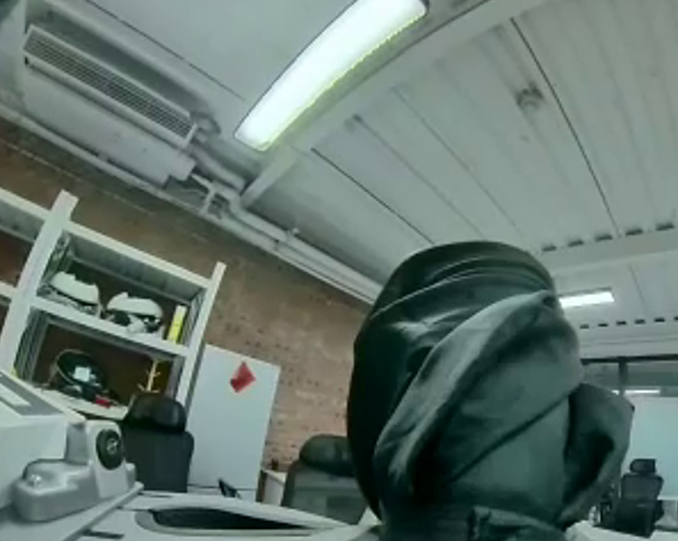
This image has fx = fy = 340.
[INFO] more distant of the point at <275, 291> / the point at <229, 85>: point at <275, 291>
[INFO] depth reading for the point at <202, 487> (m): 2.0
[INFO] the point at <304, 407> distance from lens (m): 3.2
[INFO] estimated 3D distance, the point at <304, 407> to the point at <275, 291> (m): 1.1
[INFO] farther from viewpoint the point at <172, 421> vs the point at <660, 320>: point at <660, 320>
